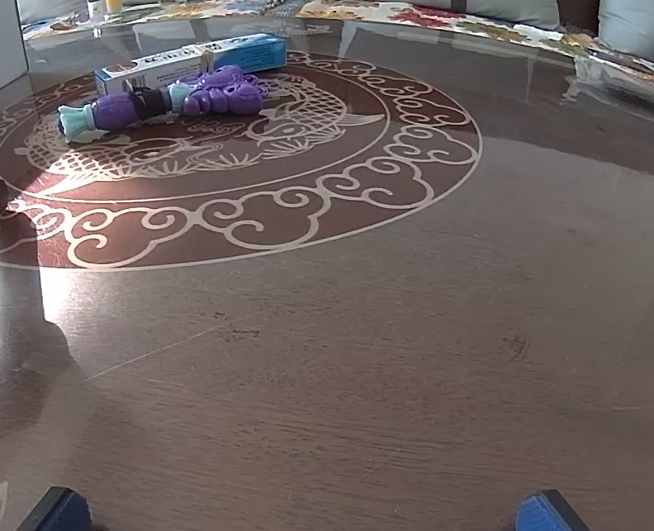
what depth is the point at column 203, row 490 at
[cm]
11 centimetres
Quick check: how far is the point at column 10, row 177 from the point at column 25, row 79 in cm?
26 centimetres
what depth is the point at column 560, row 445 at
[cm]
13 centimetres
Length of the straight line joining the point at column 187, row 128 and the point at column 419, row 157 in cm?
13 centimetres
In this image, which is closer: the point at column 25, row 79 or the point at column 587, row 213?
The point at column 587, row 213
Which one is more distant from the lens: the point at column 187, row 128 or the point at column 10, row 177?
The point at column 187, row 128
